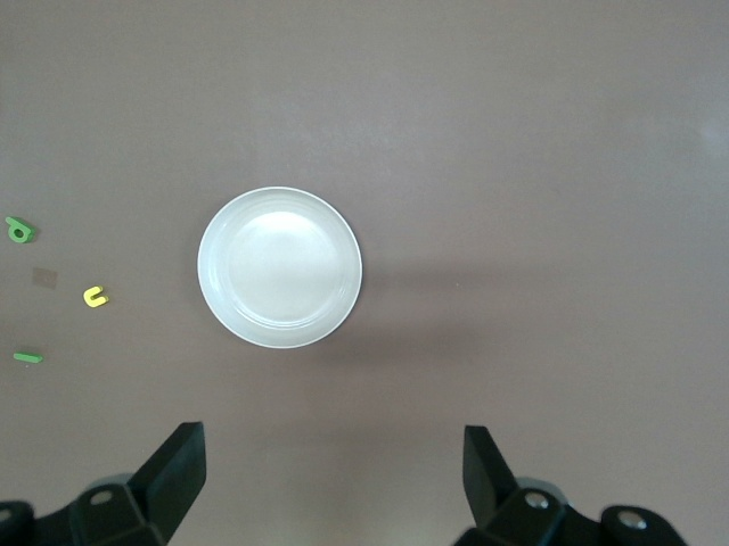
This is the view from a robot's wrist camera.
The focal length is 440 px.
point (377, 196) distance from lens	54.0 cm
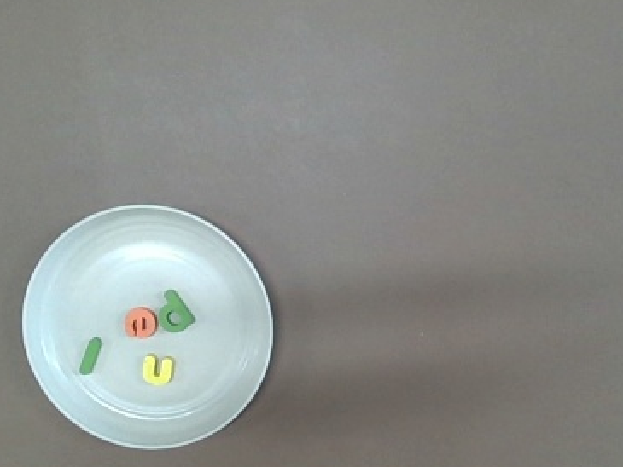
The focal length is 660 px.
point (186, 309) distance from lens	53.6 cm
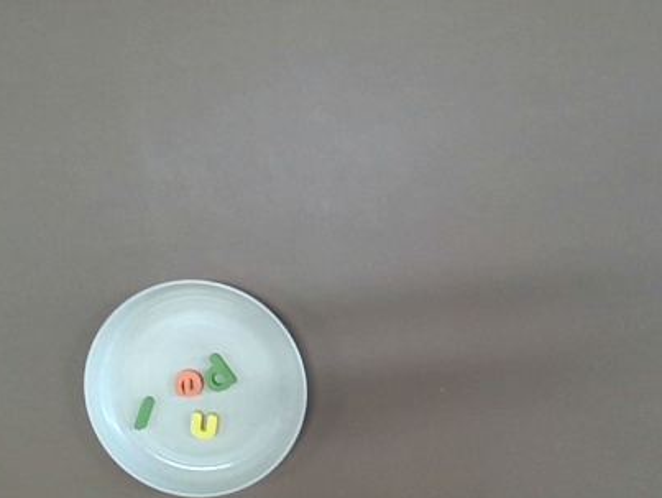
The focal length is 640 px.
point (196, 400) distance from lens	57.3 cm
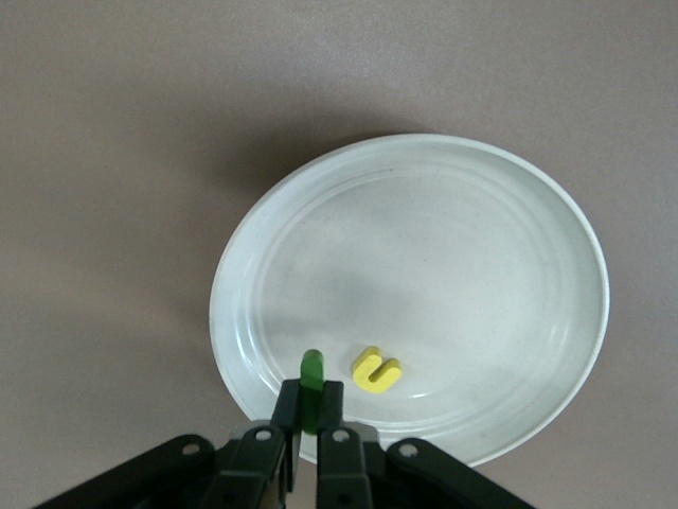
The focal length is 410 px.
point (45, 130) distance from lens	19.6 cm
